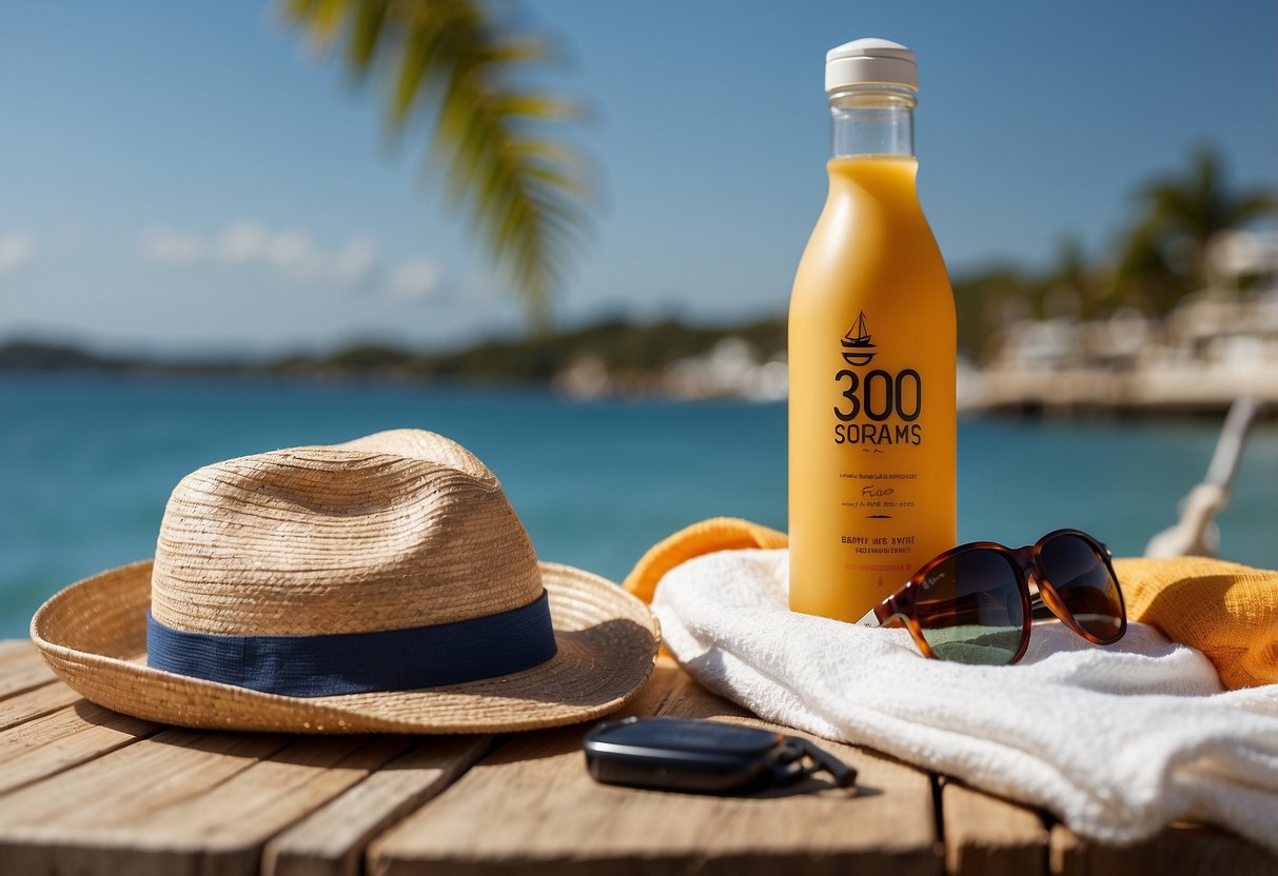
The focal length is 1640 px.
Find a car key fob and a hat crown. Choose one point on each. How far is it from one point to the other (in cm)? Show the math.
Car key fob: at (702, 756), depth ≈ 66.0 cm
Hat crown: at (342, 540), depth ≈ 76.7 cm
Difference across the image ≈ 18.3 cm
Depth difference = 76.7 − 66.0 = 10.7 cm
Total distance = √(difference across the image² + depth difference²) = √(18.3² + 10.7²) = 21.2 cm
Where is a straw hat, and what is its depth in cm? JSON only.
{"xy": [348, 603], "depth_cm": 74.0}
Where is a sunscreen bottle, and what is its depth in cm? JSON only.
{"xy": [870, 356], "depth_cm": 79.2}
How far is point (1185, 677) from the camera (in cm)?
76.0
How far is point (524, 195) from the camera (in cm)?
99.4
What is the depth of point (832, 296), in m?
0.797
